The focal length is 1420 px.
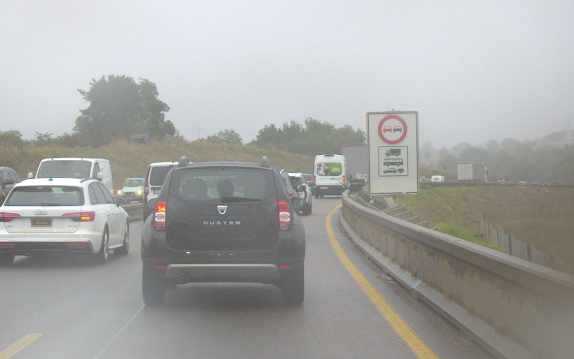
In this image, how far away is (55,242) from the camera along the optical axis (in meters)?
21.8

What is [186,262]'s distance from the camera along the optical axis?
1488 centimetres

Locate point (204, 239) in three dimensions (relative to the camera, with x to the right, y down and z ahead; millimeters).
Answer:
(-871, 631, 14897)

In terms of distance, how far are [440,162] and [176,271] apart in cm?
2001

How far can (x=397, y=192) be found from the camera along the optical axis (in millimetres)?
34404

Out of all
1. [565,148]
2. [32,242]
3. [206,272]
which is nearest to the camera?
[206,272]

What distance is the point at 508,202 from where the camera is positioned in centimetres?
3406

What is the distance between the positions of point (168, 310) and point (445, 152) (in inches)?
796

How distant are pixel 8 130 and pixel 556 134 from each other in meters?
16.1

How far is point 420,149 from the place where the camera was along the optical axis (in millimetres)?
34387

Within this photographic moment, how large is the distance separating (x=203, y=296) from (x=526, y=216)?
66.3 ft

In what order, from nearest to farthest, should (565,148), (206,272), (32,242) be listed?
(206,272)
(32,242)
(565,148)

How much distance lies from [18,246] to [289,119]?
44.4ft

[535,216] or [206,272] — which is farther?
[535,216]

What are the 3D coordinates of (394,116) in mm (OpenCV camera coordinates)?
(2596, -1505, 34405)

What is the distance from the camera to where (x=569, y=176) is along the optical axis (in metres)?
33.9

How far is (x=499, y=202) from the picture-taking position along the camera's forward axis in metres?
34.1

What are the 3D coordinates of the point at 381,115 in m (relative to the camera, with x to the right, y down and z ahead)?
(2.29, -1.54, 34.47)

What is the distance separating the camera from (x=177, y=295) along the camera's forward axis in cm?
1507

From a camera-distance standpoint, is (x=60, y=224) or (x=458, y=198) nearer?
(x=60, y=224)

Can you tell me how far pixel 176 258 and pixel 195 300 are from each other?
1.59 ft

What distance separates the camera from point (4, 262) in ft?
71.8
